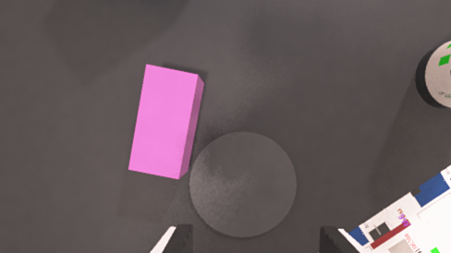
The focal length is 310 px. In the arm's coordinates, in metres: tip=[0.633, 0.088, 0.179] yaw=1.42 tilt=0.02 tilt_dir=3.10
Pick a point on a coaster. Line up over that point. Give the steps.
Coaster: at (243, 184)
Spot straight below the gripper: (246, 188)
Error right in the image ≈ -0.002 m
Error up in the image ≈ 0.005 m
Image right, in the arm's axes = (cos(yaw), sin(yaw)) = (cos(1.42), sin(1.42)) = (0.150, 0.989)
Image up, in the arm's axes = (-sin(yaw), cos(yaw)) = (-0.989, 0.150)
Move = error right × image right + error up × image up = -0.002 × (0.150, 0.989) + 0.005 × (-0.989, 0.150) = (-0.005, -0.001) m
Target = tip + move = (0.633, 0.088) + (-0.005, -0.001) = (0.628, 0.087) m
Distance to move = √((-0.005)² + (-0.001)²) = 0.005 m
Lined up to begin with (within 0.02 m)? 0.005 < 0.02, so yes
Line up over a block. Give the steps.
Block: at (165, 122)
Spot straight below the gripper: (246, 188)
Error right in the image ≈ -0.061 m
Error up in the image ≈ 0.057 m
Image right, in the arm's axes = (cos(yaw), sin(yaw)) = (cos(1.42), sin(1.42)) = (0.150, 0.989)
Image up, in the arm's axes = (-sin(yaw), cos(yaw)) = (-0.989, 0.150)
Move = error right × image right + error up × image up = -0.061 × (0.150, 0.989) + 0.057 × (-0.989, 0.150) = (-0.066, -0.052) m
Target = tip + move = (0.633, 0.088) + (-0.066, -0.052) = (0.567, 0.036) m
Distance to move = √((-0.066)² + (-0.052)²) = 0.084 m
Lined up to begin with (within 0.02 m)? 0.084 ≥ 0.02, so no
